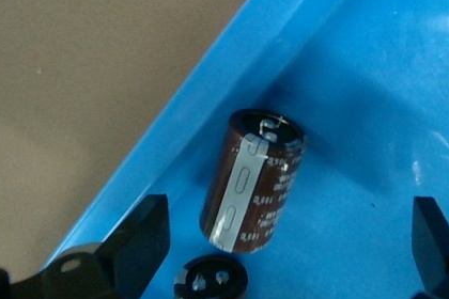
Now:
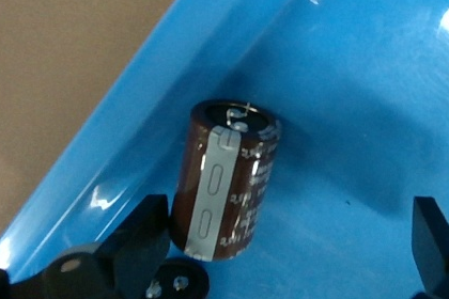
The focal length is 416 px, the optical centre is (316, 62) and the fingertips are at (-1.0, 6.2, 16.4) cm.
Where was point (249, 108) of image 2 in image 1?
[282, 120]
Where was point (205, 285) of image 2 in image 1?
[244, 279]
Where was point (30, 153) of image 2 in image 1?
[105, 149]
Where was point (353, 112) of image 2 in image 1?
[377, 122]
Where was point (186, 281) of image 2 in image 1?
[227, 275]
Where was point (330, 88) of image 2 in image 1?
[357, 100]
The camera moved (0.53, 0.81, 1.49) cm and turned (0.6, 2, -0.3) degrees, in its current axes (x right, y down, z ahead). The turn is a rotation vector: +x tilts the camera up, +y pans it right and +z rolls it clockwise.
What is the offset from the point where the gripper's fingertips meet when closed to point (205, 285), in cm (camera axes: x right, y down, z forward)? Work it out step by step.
Match in image 1: (244, 279)
Lens distortion: small
Without the rotation = (244, 279) rotated by (-0.6, -2, 0.3) degrees = (227, 286)
Disparity in x = 227 - 205 = 22 px
Pixels from centre = 227 - 316 = -89 px
Depth = (focal length · move right - pixels from centre · move ahead) / disparity = (416 · 0.53 - (-89) · 1.49) / 22 = (220.48 - (-132.61)) / 22 = 353.09 / 22 = 16.0 cm
Right of the camera = (x - centre x) · depth / focal length = (205 - 316) · 16.0 / 416 = -4.3 cm
Down from the camera = (y - centre y) · depth / focal length = (285 - 62) · 16.0 / 416 = 8.6 cm
From the fingertips = (right, down, depth) - fingertips = (-4.3, 8.6, 16.0) - (-1.0, 6.2, 16.4) = (-3.3, 2.4, -0.4) cm
Between the fingers? no
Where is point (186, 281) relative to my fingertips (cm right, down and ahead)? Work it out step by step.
Match in image 1: (227, 275)
Lens distortion: small
Without the rotation = (227, 275) rotated by (-0.6, -2, 0.3) degrees = (210, 282)
Disparity in x = 210 - 186 = 24 px
Pixels from centre = 210 - 316 = -106 px
Depth = (focal length · move right - pixels from centre · move ahead) / disparity = (416 · 0.53 - (-106) · 1.49) / 24 = (220.48 - (-157.94)) / 24 = 378.42 / 24 = 15.8 cm
Right of the camera = (x - centre x) · depth / focal length = (186 - 316) · 15.8 / 416 = -4.9 cm
Down from the camera = (y - centre y) · depth / focal length = (281 - 62) · 15.8 / 416 = 8.3 cm
From the fingertips = (right, down, depth) - fingertips = (-4.9, 8.3, 15.8) - (-1.0, 6.2, 16.4) = (-3.9, 2.1, -0.6) cm
Between the fingers? no
